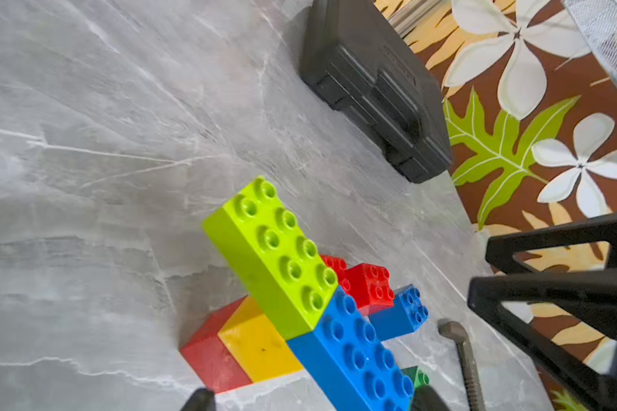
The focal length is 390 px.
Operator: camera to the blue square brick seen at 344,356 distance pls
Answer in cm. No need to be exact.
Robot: 17
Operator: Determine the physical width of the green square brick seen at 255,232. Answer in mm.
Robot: 34
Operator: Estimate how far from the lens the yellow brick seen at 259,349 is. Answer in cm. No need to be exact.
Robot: 19
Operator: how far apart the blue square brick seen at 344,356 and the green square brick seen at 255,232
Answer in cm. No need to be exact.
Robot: 7
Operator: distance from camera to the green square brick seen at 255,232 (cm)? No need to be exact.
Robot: 17
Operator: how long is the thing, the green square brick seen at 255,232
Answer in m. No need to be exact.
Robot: 0.06
